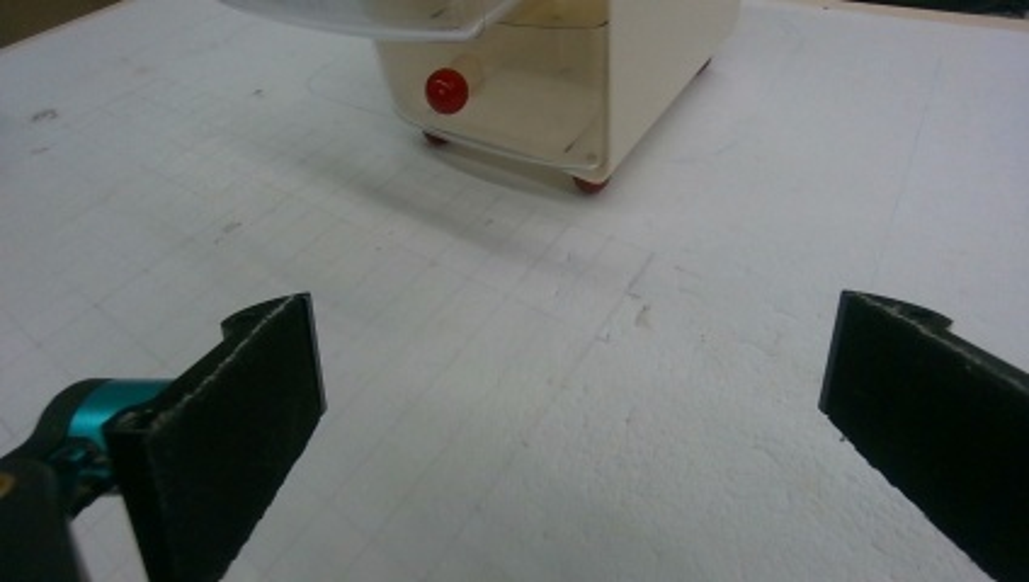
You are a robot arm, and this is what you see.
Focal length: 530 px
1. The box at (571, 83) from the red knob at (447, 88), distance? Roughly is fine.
Approx. 48 millimeters.
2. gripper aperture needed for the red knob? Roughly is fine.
Approx. 16 millimeters.
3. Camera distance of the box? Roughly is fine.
Approx. 194 millimeters.
